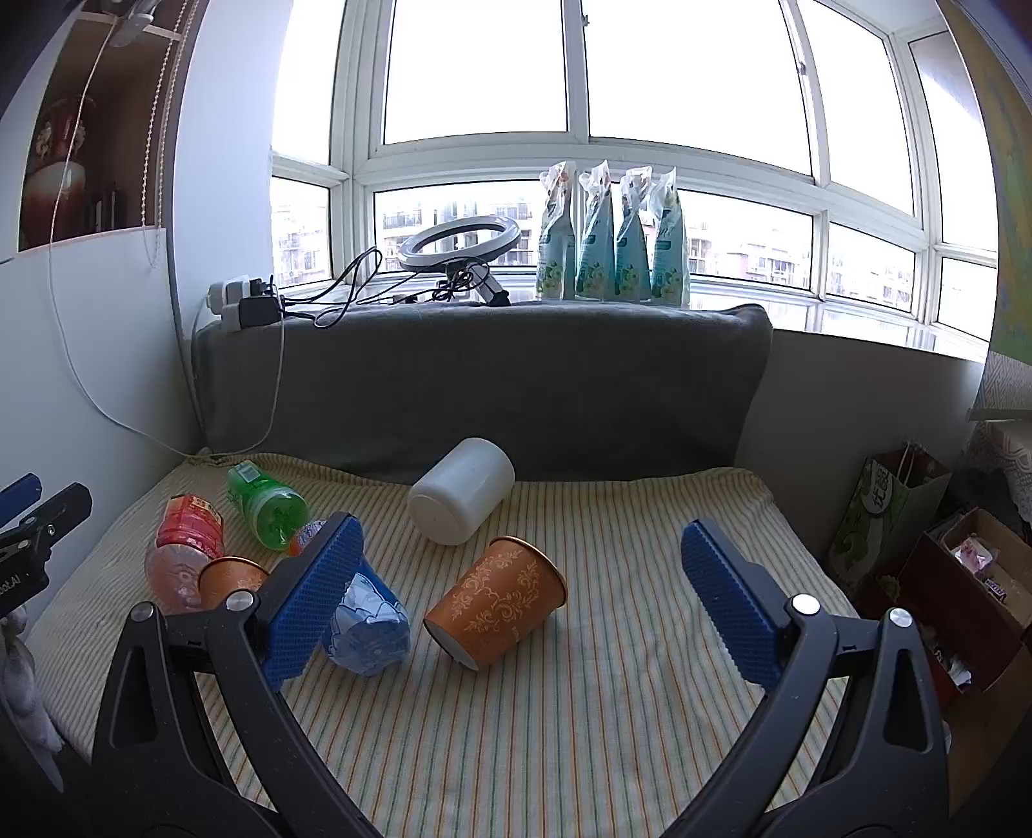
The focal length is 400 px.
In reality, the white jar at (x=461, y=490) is 6.8 cm wide.
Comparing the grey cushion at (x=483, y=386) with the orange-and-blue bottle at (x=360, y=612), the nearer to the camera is the orange-and-blue bottle.
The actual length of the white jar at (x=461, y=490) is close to 11.4 cm.
